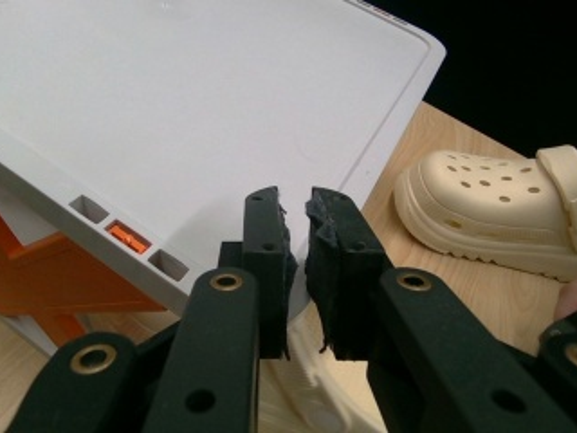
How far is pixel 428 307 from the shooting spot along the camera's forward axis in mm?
67

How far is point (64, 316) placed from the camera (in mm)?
163

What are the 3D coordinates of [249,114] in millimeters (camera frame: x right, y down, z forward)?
(-15, -40, 152)

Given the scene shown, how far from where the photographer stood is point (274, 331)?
0.263 ft

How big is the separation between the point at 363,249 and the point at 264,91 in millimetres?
108

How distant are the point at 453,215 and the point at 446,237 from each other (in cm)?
2.4

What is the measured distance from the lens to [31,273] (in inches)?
5.50

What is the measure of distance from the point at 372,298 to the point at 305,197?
0.169ft

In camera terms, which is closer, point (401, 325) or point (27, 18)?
point (401, 325)

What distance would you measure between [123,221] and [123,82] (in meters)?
0.07

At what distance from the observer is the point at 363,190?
0.452 feet

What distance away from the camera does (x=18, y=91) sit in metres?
0.12

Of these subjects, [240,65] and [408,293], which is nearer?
[408,293]

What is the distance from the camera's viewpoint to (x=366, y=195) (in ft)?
0.45

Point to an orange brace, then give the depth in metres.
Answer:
(44, 275), 0.134 metres

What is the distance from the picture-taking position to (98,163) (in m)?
0.11

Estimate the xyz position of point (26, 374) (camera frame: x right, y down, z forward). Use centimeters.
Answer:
(-15.2, 9.2, 21.2)

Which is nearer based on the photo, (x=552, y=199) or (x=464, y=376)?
(x=464, y=376)
